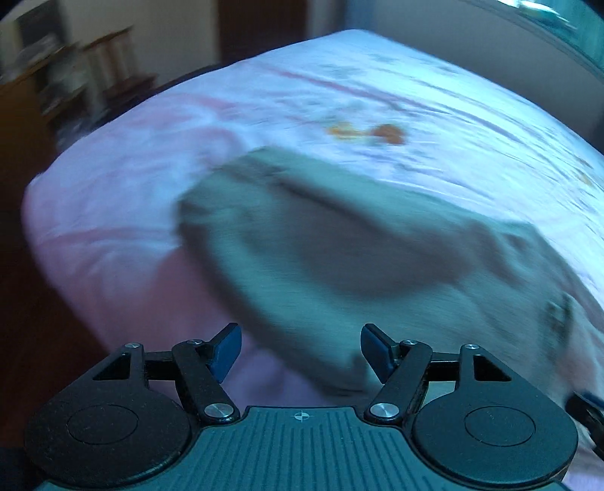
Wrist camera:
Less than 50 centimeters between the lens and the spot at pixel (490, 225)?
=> Yes.
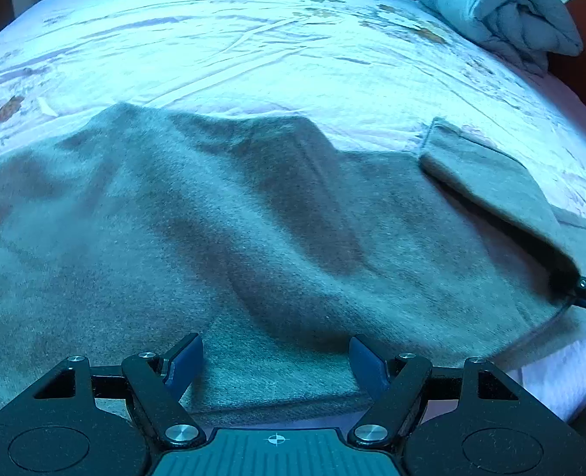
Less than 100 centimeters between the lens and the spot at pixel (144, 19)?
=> Yes.
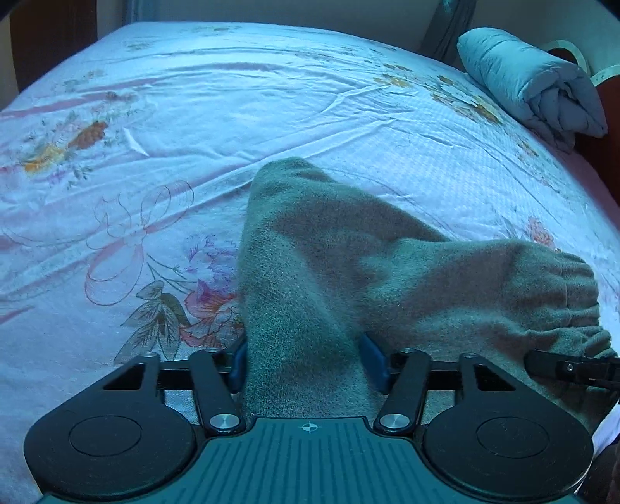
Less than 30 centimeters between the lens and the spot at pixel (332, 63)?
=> No.
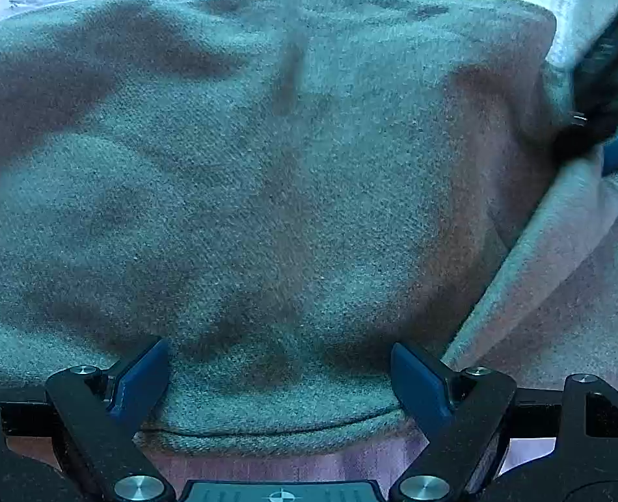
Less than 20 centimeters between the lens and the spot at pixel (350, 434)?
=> Yes.
